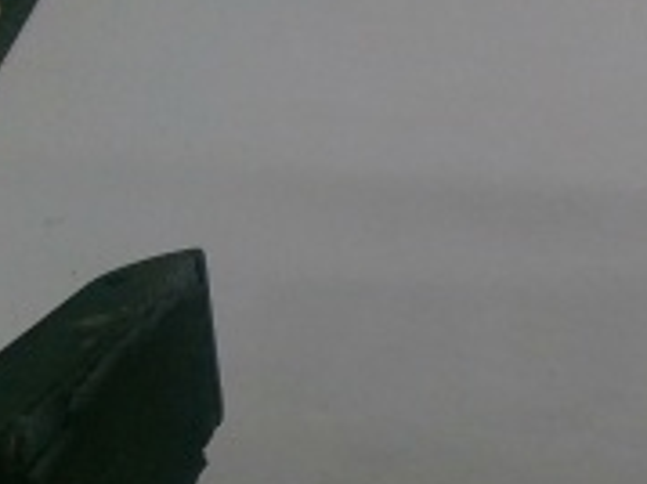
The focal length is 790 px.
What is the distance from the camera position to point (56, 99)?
19.0 cm

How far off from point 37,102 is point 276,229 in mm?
66

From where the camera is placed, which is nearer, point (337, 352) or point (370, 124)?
point (337, 352)

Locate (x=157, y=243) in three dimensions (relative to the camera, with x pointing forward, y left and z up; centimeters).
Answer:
(16.0, 3.1, 0.0)

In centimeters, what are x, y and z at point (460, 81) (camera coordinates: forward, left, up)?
(18.2, -3.2, 3.8)

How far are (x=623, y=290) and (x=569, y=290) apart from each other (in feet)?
0.035

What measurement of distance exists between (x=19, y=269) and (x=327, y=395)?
2.51 inches

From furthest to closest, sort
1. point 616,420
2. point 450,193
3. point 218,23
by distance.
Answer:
point 218,23, point 450,193, point 616,420

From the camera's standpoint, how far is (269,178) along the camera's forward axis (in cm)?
16.8

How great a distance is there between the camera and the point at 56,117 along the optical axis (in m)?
0.185

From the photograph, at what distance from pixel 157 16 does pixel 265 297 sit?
92 mm

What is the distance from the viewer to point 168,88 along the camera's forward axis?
0.618 feet

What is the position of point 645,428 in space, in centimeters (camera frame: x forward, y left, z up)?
(12.4, -5.4, -3.1)

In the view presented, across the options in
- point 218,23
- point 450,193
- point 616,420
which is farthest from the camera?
point 218,23

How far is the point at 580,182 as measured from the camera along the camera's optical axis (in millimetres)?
159

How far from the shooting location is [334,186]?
16.5 cm

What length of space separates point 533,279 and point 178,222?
0.230 ft

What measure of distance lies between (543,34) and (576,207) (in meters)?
0.057

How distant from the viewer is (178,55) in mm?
196

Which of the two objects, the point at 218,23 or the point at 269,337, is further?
the point at 218,23

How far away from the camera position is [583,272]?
145mm

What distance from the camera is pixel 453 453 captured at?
125mm
